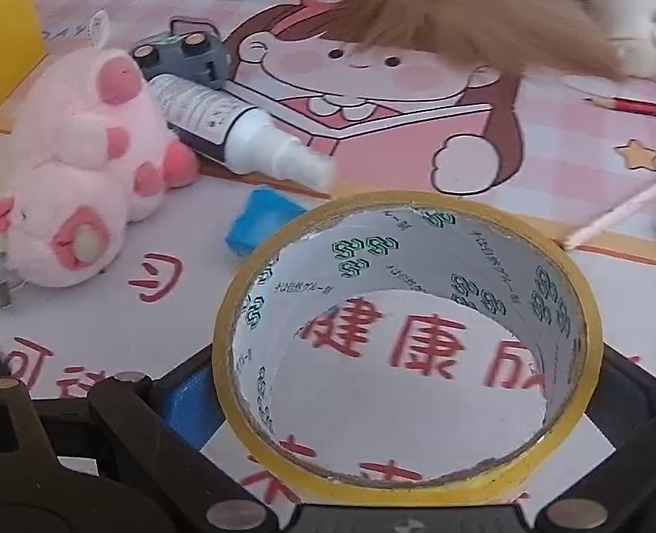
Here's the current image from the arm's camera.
Going by depth from the camera, is pixel (x=447, y=212) the nearer one relative to the yellow tape roll at (x=505, y=462)?
No
Which of the two, pixel (x=209, y=36) or pixel (x=356, y=343), is further from the camera?
pixel (x=209, y=36)
Find which of pixel (x=80, y=123) and pixel (x=464, y=68) lies farther from the camera.
pixel (x=464, y=68)
whats closer to the camera pixel (x=380, y=305) or pixel (x=323, y=64)
pixel (x=380, y=305)
Distance from the yellow tape roll at (x=505, y=462) to pixel (x=209, y=36)? Give it in cm. Roughly is fine. Number only.
28
